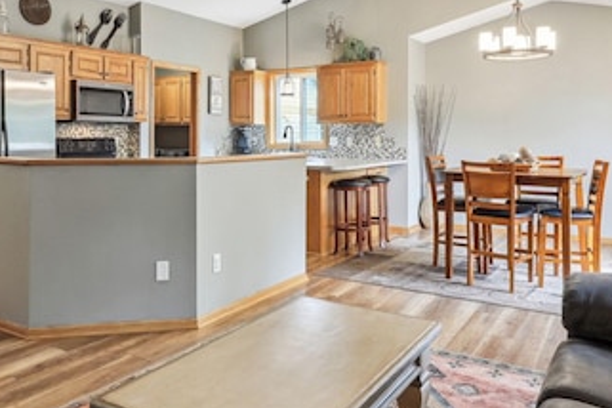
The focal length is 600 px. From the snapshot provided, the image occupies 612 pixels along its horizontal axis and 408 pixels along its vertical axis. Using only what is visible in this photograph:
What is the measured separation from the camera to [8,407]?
8.86 ft

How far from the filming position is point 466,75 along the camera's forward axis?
7.24 metres

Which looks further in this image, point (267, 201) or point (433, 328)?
point (267, 201)

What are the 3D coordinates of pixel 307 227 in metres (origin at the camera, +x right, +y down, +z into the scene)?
(0.01, 0.21, 5.97)

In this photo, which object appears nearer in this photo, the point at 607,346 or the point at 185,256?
the point at 607,346

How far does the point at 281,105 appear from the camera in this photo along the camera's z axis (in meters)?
7.99

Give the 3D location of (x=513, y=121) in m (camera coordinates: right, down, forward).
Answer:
(2.40, -0.99, 7.04)

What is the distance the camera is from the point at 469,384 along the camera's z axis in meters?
3.06

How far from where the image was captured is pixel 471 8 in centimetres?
645

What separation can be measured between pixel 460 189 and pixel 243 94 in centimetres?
301

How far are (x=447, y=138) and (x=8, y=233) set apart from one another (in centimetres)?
533

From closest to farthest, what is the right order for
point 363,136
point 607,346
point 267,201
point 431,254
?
point 607,346 < point 267,201 < point 431,254 < point 363,136

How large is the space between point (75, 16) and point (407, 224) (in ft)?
14.3

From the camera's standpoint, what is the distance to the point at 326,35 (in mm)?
7407

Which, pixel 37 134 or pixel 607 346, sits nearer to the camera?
pixel 607 346

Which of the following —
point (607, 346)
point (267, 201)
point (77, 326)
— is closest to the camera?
point (607, 346)

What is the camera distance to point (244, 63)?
25.8ft

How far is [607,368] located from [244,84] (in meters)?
6.40

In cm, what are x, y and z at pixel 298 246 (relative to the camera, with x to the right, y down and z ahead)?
(-7, 32, 478)

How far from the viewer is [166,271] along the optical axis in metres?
3.70

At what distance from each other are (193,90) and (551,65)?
422 cm

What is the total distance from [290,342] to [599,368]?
100 cm

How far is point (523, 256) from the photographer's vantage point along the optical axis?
502 centimetres
